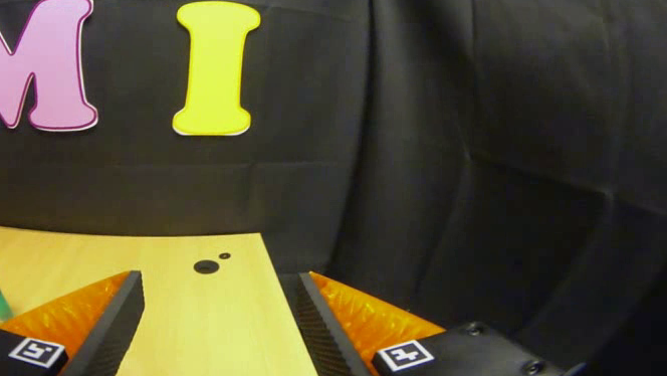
Find the depth of point (286, 348). (Unit: centimetres) Roughly is fine.
45 cm.
How far is point (71, 248) from me, looking through this camera in centimetres? Roughly is fine.
54 cm.
From where the camera sits, does point (0, 139) lie nearer than point (326, 174)?
Yes.
I want to know how far point (43, 34) is from the camera. (Unit: centimetres) Roughly is fine.
35 cm.
Which one is more in the foreground, point (223, 197) or point (187, 111)?
Point (187, 111).
What distance separates point (223, 197) from point (71, 248) in centimetres? Roughly is fine.
39 cm.
